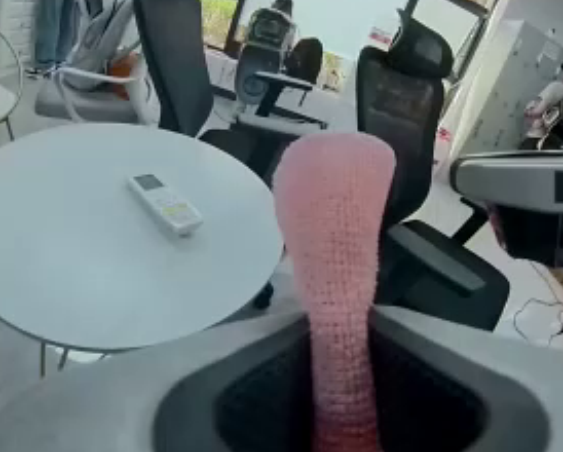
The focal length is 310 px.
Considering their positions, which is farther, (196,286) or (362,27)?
(362,27)

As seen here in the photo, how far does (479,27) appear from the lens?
2.60 m

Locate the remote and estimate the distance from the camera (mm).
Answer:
[165, 204], 467 mm

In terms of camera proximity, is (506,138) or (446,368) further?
(506,138)

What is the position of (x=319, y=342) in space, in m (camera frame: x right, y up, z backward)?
(0.012, -0.039, -0.103)

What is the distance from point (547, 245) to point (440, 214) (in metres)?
2.54

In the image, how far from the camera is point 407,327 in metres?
0.09

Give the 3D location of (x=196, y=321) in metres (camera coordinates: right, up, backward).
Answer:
(-0.095, -0.107, -0.352)

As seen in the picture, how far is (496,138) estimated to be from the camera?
2659 millimetres

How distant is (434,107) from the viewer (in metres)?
1.00

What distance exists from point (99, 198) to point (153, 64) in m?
0.47

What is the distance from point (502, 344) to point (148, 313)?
34.7 centimetres

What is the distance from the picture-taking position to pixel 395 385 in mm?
90

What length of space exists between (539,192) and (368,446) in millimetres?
162

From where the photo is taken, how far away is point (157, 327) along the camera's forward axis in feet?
1.09

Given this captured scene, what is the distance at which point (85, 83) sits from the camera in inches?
45.37

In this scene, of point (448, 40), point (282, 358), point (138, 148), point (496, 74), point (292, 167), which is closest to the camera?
point (282, 358)

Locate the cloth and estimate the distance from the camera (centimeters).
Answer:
(335, 216), 10.7 centimeters

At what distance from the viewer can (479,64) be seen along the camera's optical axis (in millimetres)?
2638
